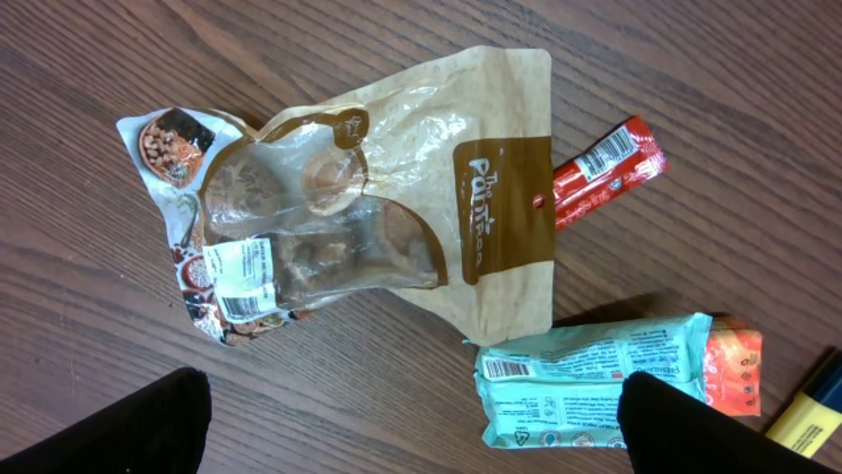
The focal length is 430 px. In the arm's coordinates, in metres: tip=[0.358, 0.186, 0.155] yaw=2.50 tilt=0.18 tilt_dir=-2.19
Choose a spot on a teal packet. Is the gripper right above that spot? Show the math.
Teal packet: at (550, 375)
Spot straight below the gripper: (419, 243)
Offset right in the picture: about 0.075 m
Offset up in the picture: about -0.079 m
Picture right, in the arm's axes = (cos(yaw), sin(yaw)) = (cos(2.50), sin(2.50)) = (-0.801, 0.598)
Picture up, in the arm's axes = (-sin(yaw), cos(yaw)) = (-0.598, -0.801)
Move = offset right * picture right + offset up * picture up = 0.075 * (-0.801, 0.598) + (-0.079) * (-0.598, -0.801) = (-0.013, 0.108) m
Goal = tip + move = (0.358, 0.186) + (-0.013, 0.108) = (0.345, 0.294) m
Distance to move = sqrt((-0.013)^2 + 0.108^2) = 0.109 m
Lined up (within 0.02 m)? 0.109 >= 0.02, so no
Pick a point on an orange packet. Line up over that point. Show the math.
Orange packet: at (734, 341)
Spot straight below the gripper: (419, 243)
Offset right in the picture: about 0.177 m
Offset up in the picture: about -0.058 m
Picture right, in the arm's axes = (cos(yaw), sin(yaw)) = (cos(2.50), sin(2.50)) = (-0.801, 0.598)
Picture up, in the arm's axes = (-sin(yaw), cos(yaw)) = (-0.598, -0.801)
Move = offset right * picture right + offset up * picture up = 0.177 * (-0.801, 0.598) + (-0.058) * (-0.598, -0.801) = (-0.107, 0.152) m
Goal = tip + move = (0.358, 0.186) + (-0.107, 0.152) = (0.251, 0.338) m
Distance to move = sqrt((-0.107)^2 + 0.152^2) = 0.186 m
Lined up to begin with (within 0.02 m)? 0.186 >= 0.02, so no
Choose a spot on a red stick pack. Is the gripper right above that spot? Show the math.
Red stick pack: at (624, 159)
Spot straight below the gripper: (419, 243)
Offset right in the picture: about 0.111 m
Offset up in the picture: about 0.040 m
Picture right, in the arm's axes = (cos(yaw), sin(yaw)) = (cos(2.50), sin(2.50)) = (-0.801, 0.598)
Picture up, in the arm's axes = (-sin(yaw), cos(yaw)) = (-0.598, -0.801)
Move = offset right * picture right + offset up * picture up = 0.111 * (-0.801, 0.598) + 0.040 * (-0.598, -0.801) = (-0.113, 0.034) m
Goal = tip + move = (0.358, 0.186) + (-0.113, 0.034) = (0.245, 0.220) m
Distance to move = sqrt((-0.113)^2 + 0.034^2) = 0.118 m
Lined up (within 0.02 m)? 0.118 >= 0.02, so no
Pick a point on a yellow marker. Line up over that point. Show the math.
Yellow marker: at (808, 421)
Spot straight below the gripper: (419, 243)
Offset right in the picture: about 0.241 m
Offset up in the picture: about -0.118 m
Picture right, in the arm's axes = (cos(yaw), sin(yaw)) = (cos(2.50), sin(2.50)) = (-0.801, 0.598)
Picture up, in the arm's axes = (-sin(yaw), cos(yaw)) = (-0.598, -0.801)
Move = offset right * picture right + offset up * picture up = 0.241 * (-0.801, 0.598) + (-0.118) * (-0.598, -0.801) = (-0.122, 0.239) m
Goal = tip + move = (0.358, 0.186) + (-0.122, 0.239) = (0.236, 0.425) m
Distance to move = sqrt((-0.122)^2 + 0.239^2) = 0.268 m
Lined up to begin with (within 0.02 m)? 0.268 >= 0.02, so no
